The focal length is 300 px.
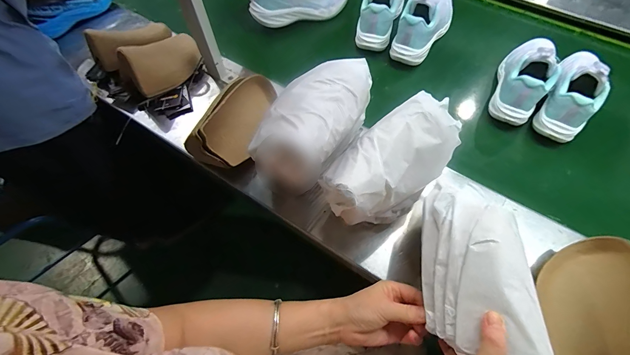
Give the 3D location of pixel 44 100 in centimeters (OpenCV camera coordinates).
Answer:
(-46.8, -13.3, 52.5)

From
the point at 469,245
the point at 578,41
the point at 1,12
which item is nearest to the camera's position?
the point at 469,245

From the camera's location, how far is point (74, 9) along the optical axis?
2.387ft

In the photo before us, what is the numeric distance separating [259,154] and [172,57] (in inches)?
15.94

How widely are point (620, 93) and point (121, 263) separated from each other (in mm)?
1579

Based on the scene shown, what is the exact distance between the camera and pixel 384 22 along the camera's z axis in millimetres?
659

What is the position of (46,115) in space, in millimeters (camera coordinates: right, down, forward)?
(-481, -111, 543)

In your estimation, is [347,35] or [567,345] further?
[347,35]

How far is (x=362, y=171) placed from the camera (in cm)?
34.0

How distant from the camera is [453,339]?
12.66 inches

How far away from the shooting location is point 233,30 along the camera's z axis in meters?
0.801

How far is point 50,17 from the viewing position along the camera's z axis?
0.704 m

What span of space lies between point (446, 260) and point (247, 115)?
41.4 centimetres

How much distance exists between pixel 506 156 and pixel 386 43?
1.171ft

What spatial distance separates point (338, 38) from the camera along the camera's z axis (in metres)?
0.855

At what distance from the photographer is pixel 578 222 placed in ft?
1.685

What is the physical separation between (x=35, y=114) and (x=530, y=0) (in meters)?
1.099

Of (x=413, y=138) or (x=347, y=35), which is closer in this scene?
(x=413, y=138)

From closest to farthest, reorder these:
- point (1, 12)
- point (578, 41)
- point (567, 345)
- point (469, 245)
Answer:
1. point (469, 245)
2. point (567, 345)
3. point (1, 12)
4. point (578, 41)

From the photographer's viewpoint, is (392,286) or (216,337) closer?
(216,337)

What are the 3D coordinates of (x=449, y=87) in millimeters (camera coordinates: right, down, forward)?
(286, -192, 647)

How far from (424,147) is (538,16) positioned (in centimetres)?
66.6

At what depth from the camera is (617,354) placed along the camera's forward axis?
360 millimetres
